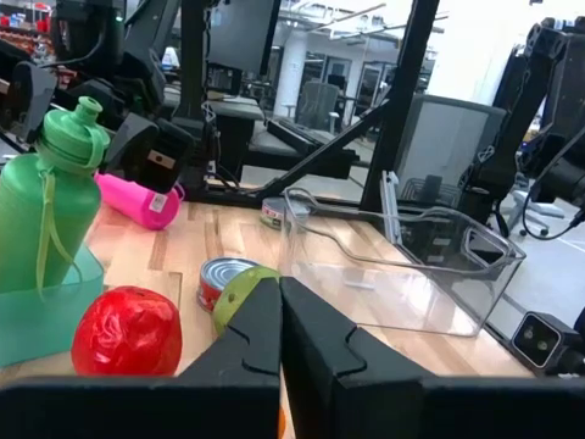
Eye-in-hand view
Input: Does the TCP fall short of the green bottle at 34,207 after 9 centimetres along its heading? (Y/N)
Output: Y
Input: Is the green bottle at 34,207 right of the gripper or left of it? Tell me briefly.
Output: Left, no doubt.
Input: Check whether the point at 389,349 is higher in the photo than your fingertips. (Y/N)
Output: N.
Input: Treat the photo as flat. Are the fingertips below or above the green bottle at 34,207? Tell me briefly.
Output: In the photo, the fingertips are below the green bottle at 34,207.
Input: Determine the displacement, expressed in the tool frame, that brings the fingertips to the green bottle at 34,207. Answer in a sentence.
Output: Move 15.1 centimetres to the left, 2.5 centimetres down and 15.4 centimetres forward.
